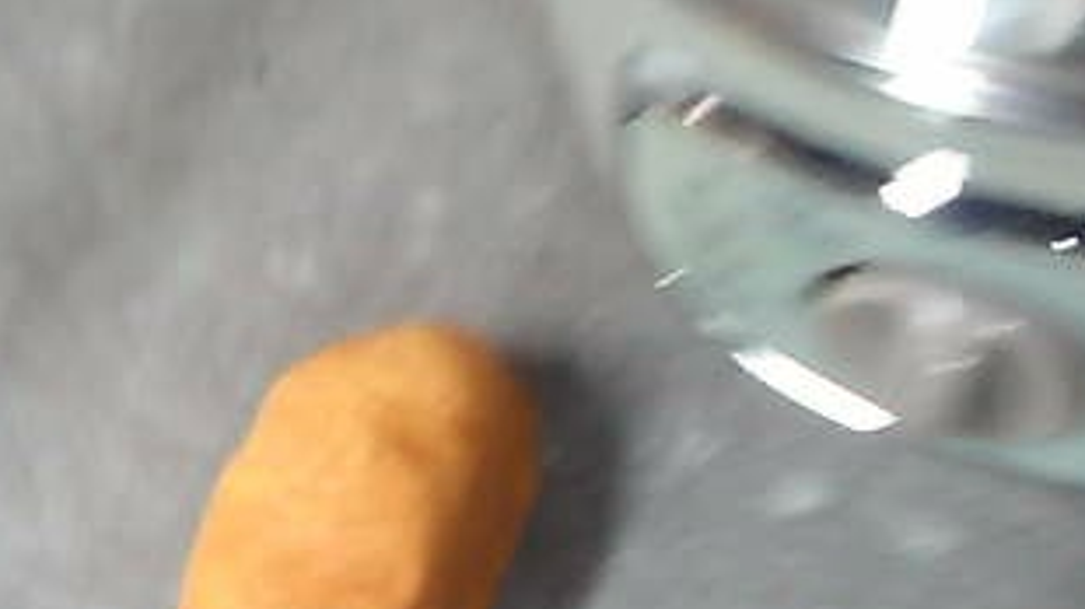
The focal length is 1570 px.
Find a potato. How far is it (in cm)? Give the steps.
Location: (362, 533)
Endpoints: (219, 480), (497, 595)
Span in pixels = √((497 − 219)² + (595 − 480)²) = 301 px
Actual span ≈ 5.9 cm
Distance = focal length × actual span / span in pixels = 1570 × 5.9 / 301 = 30.8 cm
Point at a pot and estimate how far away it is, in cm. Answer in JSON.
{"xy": [992, 358], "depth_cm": 21.4}
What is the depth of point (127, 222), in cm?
40.0
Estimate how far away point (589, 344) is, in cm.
34.5
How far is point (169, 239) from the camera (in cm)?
39.4
